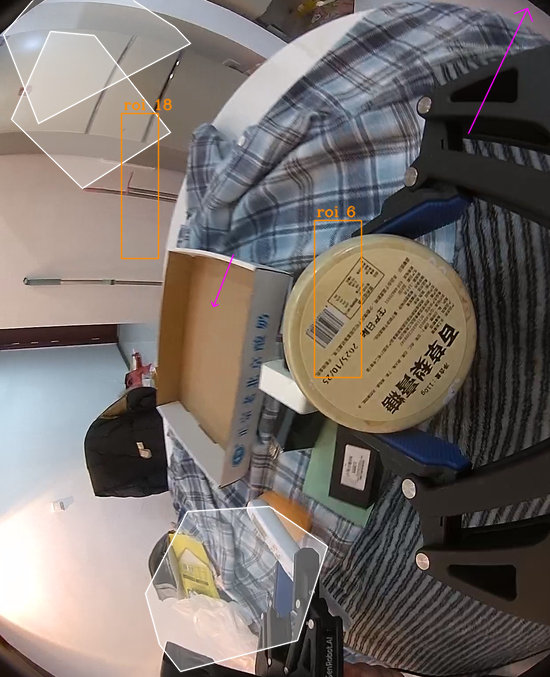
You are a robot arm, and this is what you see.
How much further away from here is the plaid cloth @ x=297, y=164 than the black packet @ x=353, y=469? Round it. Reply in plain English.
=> 0.03 metres, approximately.
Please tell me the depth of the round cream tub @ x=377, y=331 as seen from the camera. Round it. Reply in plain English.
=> Depth: 0.08 metres.
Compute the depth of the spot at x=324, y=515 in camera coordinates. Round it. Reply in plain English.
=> I'd estimate 0.22 metres.
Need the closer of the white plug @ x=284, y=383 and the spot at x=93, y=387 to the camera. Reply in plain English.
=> The white plug @ x=284, y=383 is in front.
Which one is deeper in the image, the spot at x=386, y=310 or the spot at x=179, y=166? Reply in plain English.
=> Probably the spot at x=179, y=166.
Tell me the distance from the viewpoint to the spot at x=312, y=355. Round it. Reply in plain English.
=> I'd estimate 0.09 metres.
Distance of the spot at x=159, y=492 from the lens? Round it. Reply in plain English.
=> 1.33 metres or so.
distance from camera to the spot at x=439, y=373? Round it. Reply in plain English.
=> It's 0.08 metres away.
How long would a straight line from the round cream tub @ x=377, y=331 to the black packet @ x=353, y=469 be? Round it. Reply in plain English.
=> ~0.13 metres
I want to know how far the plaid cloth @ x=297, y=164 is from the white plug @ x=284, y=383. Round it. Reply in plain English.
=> Around 0.18 metres, point to point.
